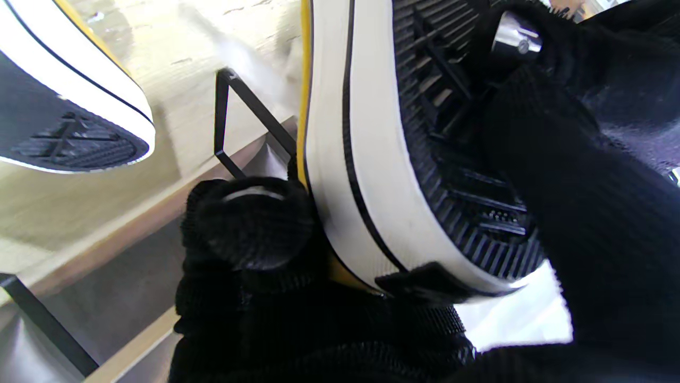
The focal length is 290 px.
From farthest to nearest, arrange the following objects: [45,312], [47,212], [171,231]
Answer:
[171,231] > [45,312] > [47,212]

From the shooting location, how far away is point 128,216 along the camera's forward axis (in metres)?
0.404

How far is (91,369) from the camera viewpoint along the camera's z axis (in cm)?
35.4

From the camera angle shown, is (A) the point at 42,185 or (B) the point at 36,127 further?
(A) the point at 42,185

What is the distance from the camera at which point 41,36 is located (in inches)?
4.15

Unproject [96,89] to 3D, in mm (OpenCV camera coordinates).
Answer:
(-116, -46, 133)

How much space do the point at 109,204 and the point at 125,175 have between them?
5.8 centimetres

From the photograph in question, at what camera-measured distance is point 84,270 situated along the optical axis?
0.394 meters

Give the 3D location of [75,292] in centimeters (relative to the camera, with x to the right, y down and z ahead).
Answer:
(-36.6, 13.9, 38.6)

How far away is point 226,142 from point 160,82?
197 mm

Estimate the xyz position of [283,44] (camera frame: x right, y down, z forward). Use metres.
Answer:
(-0.074, -0.169, 0.339)

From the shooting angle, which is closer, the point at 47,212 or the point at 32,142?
the point at 32,142

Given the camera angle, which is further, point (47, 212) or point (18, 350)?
point (18, 350)

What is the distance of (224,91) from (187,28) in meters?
0.105

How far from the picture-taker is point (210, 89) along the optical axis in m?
0.307

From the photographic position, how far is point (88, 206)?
31.6cm

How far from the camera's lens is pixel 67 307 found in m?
0.377

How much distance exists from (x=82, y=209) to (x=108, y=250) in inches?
5.16

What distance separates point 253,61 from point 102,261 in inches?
13.88

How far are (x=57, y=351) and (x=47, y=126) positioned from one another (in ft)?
1.301

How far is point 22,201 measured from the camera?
9.36 inches

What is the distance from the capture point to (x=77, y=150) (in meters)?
0.157

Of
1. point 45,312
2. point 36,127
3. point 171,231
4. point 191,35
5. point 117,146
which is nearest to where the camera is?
point 36,127
